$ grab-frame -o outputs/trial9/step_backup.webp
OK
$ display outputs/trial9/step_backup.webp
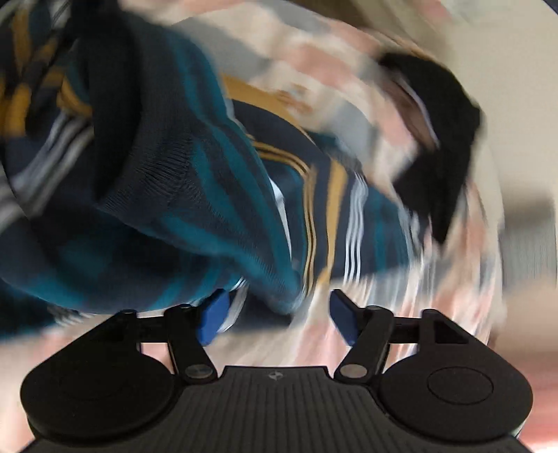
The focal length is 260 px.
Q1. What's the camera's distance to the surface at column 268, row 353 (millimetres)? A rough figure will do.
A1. 247

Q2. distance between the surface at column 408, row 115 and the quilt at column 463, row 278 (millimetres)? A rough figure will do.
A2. 498

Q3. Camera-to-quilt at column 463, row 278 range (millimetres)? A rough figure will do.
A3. 630

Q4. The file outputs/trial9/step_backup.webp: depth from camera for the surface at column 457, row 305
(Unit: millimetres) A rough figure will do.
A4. 636

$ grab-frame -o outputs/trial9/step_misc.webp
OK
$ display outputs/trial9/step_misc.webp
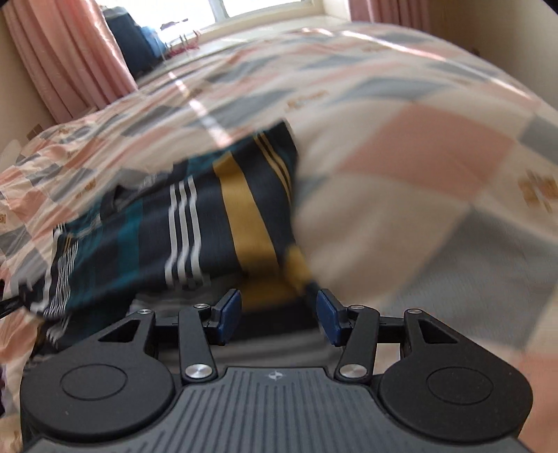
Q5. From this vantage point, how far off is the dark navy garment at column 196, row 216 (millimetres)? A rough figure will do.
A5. 254

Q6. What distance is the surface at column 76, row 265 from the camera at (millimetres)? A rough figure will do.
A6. 283

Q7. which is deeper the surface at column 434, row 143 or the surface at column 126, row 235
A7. surface at column 126, row 235

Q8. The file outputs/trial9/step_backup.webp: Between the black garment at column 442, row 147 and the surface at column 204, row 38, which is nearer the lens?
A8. surface at column 204, row 38

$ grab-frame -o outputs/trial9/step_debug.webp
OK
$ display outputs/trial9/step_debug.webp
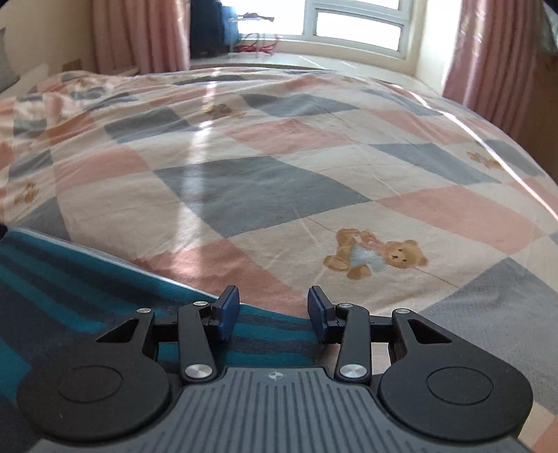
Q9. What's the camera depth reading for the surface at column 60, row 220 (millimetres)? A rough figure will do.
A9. 218

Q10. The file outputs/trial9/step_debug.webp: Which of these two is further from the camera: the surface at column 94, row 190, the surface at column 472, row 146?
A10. surface at column 472, row 146

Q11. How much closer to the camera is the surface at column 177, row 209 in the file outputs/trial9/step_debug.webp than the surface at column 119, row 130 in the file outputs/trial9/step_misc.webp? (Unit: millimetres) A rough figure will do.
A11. 352

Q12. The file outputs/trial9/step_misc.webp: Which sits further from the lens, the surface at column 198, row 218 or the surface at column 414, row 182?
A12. surface at column 198, row 218

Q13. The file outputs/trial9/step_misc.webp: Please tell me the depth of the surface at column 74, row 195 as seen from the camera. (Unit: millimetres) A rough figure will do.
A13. 454

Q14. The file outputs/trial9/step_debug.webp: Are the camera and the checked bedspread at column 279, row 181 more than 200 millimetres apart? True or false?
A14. true

